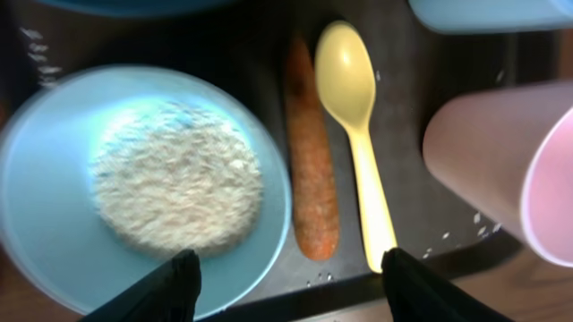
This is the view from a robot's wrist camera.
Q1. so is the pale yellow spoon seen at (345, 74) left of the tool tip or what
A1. no

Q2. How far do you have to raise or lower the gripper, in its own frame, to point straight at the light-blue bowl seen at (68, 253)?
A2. The up/down offset of the light-blue bowl seen at (68, 253) from the tool axis, in the gripper's frame, is 3.2 cm down.

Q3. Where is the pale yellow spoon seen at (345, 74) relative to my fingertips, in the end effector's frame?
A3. Move 3.1 cm to the right, 4.5 cm up and 9.3 cm forward.

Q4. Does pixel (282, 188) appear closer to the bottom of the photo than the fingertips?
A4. No.

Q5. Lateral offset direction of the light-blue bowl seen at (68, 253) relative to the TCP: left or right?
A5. Left, that's it.

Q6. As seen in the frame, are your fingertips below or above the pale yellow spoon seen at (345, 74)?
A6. The fingertips appear below the pale yellow spoon seen at (345, 74) in the frame.

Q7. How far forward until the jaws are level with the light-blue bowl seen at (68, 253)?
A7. It's 3.7 cm.

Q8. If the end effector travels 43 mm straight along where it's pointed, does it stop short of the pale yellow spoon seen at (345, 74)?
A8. yes

